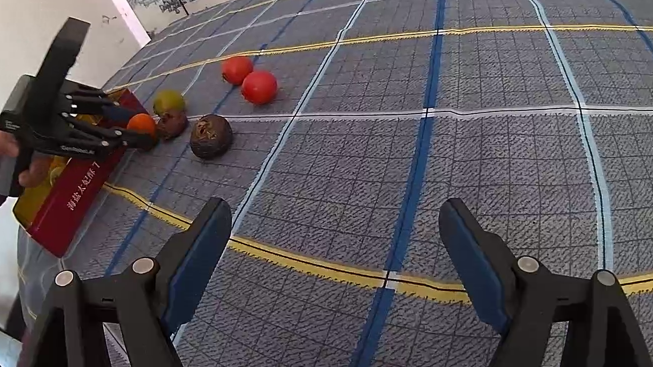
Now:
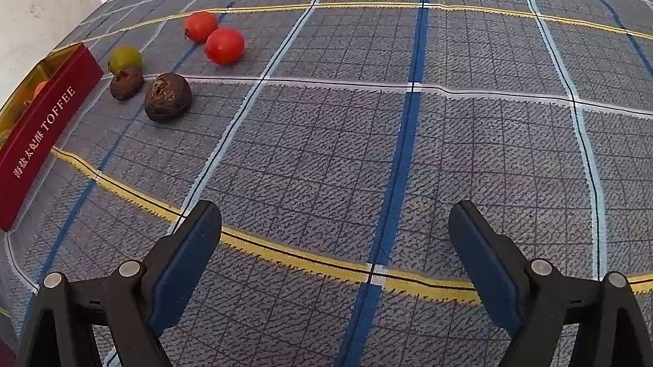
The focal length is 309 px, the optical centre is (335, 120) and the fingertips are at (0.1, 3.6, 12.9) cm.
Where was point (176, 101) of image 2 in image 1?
[218, 139]
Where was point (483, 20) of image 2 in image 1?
[494, 40]
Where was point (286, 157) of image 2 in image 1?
[315, 183]
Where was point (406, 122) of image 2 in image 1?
[420, 145]
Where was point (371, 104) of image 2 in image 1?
[390, 131]
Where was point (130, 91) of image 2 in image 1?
[175, 131]
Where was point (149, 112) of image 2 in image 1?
[195, 150]
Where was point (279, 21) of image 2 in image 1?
[308, 60]
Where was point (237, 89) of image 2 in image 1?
[273, 125]
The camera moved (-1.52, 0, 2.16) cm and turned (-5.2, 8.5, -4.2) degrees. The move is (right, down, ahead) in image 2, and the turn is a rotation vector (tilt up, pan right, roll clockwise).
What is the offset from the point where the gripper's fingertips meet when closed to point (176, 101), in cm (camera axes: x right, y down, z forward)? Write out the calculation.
Same point in image 1: (218, 139)
Lens distortion: too large to triangulate
Depth ≈ 19.5 cm
Right of the camera ≈ -11.1 cm
Down from the camera ≈ -1.3 cm
Offset = (right, down, depth) − fingertips = (-11.1, -1.3, 19.5) − (0.1, 3.6, 12.9) = (-11.2, -4.9, 6.6) cm
Between the fingers? no
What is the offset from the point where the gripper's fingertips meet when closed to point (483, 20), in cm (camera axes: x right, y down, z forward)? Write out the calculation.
Same point in image 1: (494, 40)
Lens distortion: noticeable, but triangulation still works here
With the camera's turn undone = (494, 40) rotated by (5.2, -8.5, 4.2) degrees = (449, 25)
Parallax in x = 449 − 483 = -34 px
Pixels from centre = 449 − 335 = 114 px
Depth = (focal length × move right − pixels from centre × move ahead) / parallax = (309 × (-1.52) − 114 × 2.16) / (-34) = (-469.68 − 246.24) / (-34) = -715.92 / (-34) = 21.1 cm
Right of the camera ≈ 11.6 cm
Down from the camera ≈ -7.7 cm
Offset = (right, down, depth) − fingertips = (11.6, -7.7, 21.1) − (0.1, 3.6, 12.9) = (11.5, -11.3, 8.2) cm
Between the fingers? no
